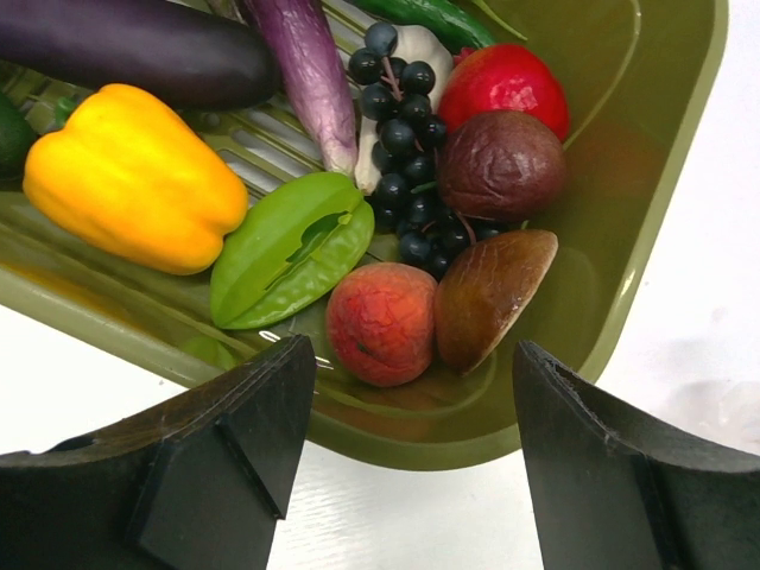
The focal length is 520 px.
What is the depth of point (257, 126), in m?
0.30
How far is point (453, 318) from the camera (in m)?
0.22
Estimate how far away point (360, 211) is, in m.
0.27
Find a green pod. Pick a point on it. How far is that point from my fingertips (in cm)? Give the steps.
Where the fingertips would meet: pixel (409, 348), depth ≈ 14.9 cm
Green pod: pixel (290, 249), depth ≈ 25.5 cm
Ahead = object depth - fingertip depth = 25.5 - 14.9 = 10.6 cm
Right of the fingertips ≈ -6.2 cm
Down from the fingertips ≈ -3.7 cm
Distance = √(ahead² + right² + down²) = √(10.6² + (-6.2)² + (-3.7)²) = 12.8 cm
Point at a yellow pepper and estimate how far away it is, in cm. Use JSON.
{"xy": [128, 178], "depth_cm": 22.1}
